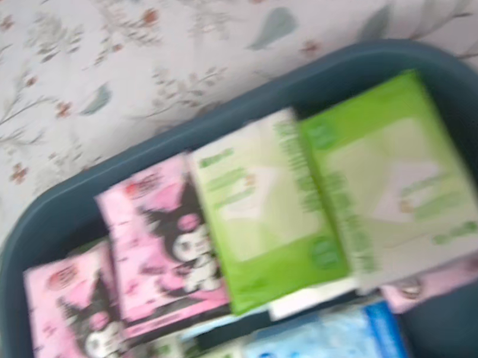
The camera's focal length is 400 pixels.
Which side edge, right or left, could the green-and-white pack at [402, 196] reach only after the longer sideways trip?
left
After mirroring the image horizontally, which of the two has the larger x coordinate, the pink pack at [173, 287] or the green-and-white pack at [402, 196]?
the pink pack
